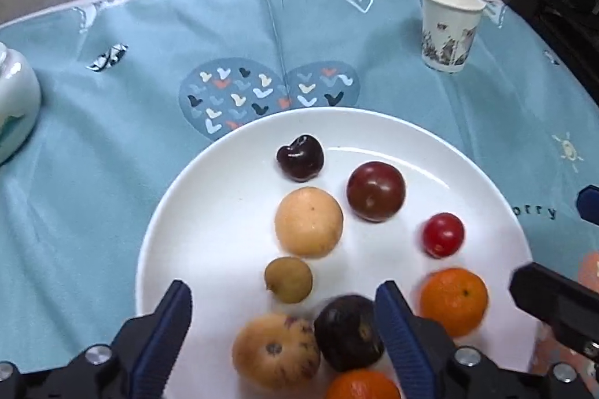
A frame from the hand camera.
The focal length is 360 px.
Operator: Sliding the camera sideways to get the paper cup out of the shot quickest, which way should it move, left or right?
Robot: left
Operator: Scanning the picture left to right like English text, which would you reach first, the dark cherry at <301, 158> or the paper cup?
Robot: the dark cherry
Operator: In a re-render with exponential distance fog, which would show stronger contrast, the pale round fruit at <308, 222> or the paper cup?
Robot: the pale round fruit
